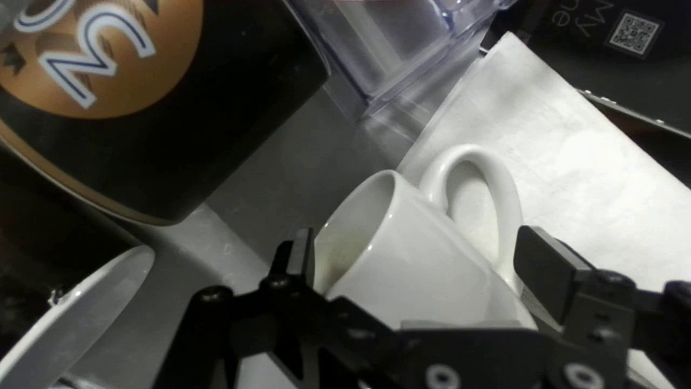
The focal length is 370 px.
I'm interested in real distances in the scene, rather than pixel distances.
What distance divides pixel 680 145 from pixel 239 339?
21.9 cm

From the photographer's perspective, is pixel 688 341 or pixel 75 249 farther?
pixel 75 249

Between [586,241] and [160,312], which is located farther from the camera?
[160,312]

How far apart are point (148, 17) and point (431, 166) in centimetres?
12.6

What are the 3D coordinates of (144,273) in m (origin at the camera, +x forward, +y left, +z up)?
(0.196, 0.103, -0.042)

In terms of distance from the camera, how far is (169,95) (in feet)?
0.37

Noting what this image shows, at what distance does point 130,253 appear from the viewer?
0.16 meters

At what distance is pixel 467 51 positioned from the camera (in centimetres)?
19.1

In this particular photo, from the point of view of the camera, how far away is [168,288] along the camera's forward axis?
20.5cm

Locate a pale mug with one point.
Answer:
(421, 254)

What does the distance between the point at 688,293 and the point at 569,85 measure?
11.3 cm

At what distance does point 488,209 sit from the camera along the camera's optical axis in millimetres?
179

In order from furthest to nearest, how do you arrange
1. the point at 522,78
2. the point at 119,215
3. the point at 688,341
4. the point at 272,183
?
the point at 272,183
the point at 522,78
the point at 119,215
the point at 688,341

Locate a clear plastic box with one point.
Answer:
(389, 49)

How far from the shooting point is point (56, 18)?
10.7 centimetres

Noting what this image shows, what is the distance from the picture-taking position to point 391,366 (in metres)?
0.07

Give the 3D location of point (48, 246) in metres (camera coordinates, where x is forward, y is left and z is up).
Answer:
(0.138, 0.109, -0.019)

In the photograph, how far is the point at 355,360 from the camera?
77mm

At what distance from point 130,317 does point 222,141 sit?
0.450 feet
